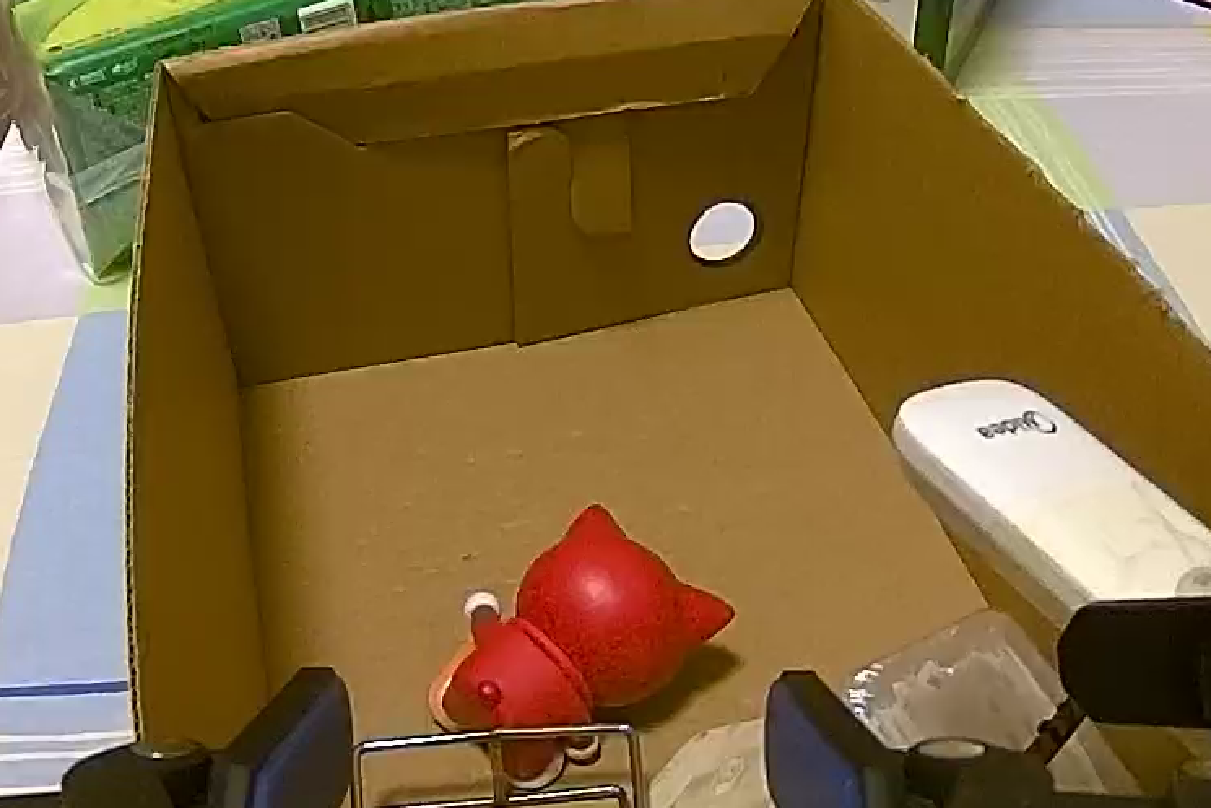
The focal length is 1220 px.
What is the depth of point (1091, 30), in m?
0.613
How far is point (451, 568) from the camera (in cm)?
35.6
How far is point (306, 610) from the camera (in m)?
0.344
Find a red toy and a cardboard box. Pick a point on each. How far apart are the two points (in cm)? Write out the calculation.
Red toy: pixel (598, 629), depth ≈ 29.5 cm
Cardboard box: pixel (428, 314), depth ≈ 40.9 cm
Offset in the image plane ≈ 10.1 cm
Depth offset = 40.9 - 29.5 = 11.4 cm
Distance = √(offset in the image plane² + depth offset²) = √(10.1² + 11.4²) = 15.2 cm
